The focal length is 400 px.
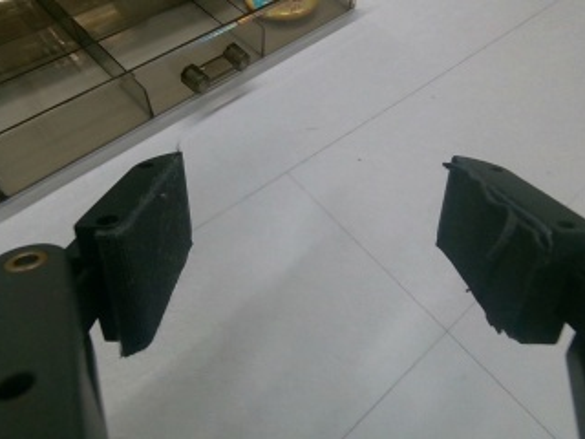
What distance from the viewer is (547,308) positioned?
0.076 meters

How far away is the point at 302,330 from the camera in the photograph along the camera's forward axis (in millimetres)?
143

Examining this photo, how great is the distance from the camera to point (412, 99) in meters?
0.212

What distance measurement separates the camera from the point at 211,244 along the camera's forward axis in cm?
15.8

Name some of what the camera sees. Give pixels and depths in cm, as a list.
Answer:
- box (74,83): 20.0 cm

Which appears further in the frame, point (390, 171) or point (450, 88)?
point (450, 88)

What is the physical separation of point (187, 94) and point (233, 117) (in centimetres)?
2.6

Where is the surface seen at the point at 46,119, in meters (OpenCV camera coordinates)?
(-0.094, -0.038, 0.148)

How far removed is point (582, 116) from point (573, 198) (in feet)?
0.198

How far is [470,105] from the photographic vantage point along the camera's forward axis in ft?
0.698

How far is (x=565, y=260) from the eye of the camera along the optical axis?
0.238 ft

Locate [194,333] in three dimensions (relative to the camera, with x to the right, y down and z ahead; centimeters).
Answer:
(-3.5, 4.0, 13.9)

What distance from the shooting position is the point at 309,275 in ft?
0.507

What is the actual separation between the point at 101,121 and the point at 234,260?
85 millimetres

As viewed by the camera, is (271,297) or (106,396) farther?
(271,297)

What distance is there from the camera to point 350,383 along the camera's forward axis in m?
0.135

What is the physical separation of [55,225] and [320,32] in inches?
7.07

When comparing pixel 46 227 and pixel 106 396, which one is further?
pixel 46 227
